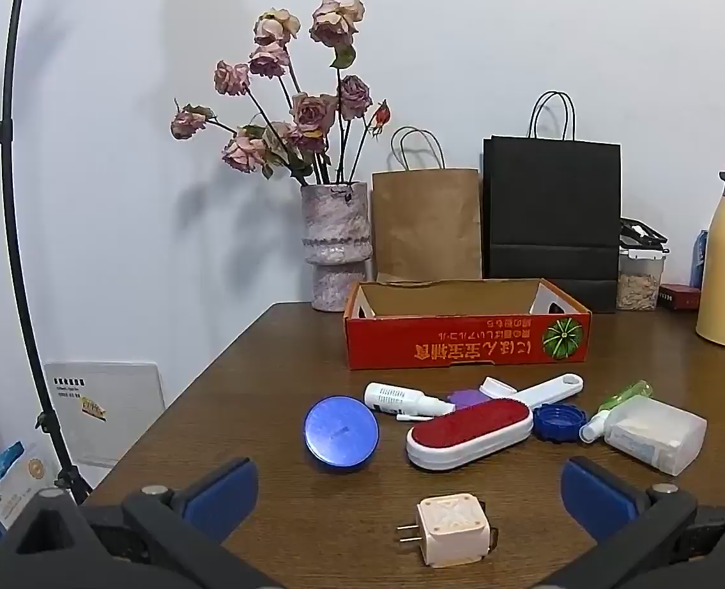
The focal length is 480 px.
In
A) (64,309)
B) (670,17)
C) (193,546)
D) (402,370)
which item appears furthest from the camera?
(64,309)

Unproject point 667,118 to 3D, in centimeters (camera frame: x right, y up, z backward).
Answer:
(63.9, 40.1, -82.6)

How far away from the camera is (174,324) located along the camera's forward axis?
42.40 inches

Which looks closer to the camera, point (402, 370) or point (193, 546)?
point (193, 546)

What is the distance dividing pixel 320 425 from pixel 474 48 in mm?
808

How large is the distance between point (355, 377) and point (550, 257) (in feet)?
1.492

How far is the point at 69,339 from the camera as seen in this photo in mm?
1132

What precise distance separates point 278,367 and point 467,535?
1.385ft

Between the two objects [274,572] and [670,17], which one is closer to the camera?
[274,572]

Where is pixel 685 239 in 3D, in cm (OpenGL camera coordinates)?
(70.9, 14.0, -88.1)

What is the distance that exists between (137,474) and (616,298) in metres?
0.848

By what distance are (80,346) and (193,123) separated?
0.717 meters

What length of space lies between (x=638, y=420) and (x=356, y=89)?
2.059 ft

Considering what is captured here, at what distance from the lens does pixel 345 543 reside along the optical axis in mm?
305

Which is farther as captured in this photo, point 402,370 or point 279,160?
point 279,160

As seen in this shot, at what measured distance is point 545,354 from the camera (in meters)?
0.598

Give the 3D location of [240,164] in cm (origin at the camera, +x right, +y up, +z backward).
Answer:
(-20.2, 21.5, -74.7)

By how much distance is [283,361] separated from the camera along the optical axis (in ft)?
2.161

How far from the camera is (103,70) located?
95.5cm

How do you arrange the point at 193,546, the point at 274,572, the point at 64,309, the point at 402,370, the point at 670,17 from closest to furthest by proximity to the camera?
the point at 193,546
the point at 274,572
the point at 402,370
the point at 670,17
the point at 64,309

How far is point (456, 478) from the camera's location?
1.222 ft

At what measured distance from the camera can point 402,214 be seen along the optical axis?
0.903 m

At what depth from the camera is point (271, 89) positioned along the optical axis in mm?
922
